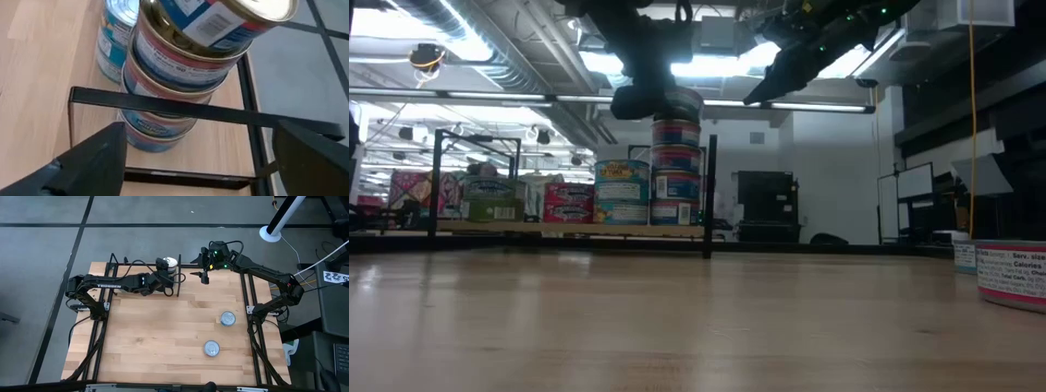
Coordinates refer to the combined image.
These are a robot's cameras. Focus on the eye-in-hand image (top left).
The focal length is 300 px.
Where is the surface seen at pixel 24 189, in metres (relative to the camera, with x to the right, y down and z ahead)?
(-0.031, 0.019, 0.062)

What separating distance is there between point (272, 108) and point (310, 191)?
63.32 inches

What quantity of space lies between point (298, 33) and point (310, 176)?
216.8cm

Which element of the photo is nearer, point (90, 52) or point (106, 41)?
point (106, 41)

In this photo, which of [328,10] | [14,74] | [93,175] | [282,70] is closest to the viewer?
[93,175]

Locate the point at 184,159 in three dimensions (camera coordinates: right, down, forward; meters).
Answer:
(0.011, 0.066, 0.325)

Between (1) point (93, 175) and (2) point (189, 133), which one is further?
(2) point (189, 133)

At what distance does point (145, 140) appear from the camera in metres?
0.292

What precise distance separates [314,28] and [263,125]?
2.189 metres

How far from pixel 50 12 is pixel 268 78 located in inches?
58.25

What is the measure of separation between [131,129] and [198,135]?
0.089m

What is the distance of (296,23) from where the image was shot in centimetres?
209.6

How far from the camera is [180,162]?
322 millimetres

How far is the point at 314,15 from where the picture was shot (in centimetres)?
221.4

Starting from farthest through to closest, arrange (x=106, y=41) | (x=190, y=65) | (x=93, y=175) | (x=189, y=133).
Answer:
(x=189, y=133) → (x=106, y=41) → (x=190, y=65) → (x=93, y=175)

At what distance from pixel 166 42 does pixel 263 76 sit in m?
1.631

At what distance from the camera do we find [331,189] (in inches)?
2.96

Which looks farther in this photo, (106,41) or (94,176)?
(106,41)

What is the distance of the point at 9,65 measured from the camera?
379 millimetres

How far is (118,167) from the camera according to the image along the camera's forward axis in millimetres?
100

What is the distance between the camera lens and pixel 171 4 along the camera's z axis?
169 millimetres

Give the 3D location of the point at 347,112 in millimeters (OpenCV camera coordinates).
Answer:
(1003, 85, 1756)

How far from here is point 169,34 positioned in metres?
0.188
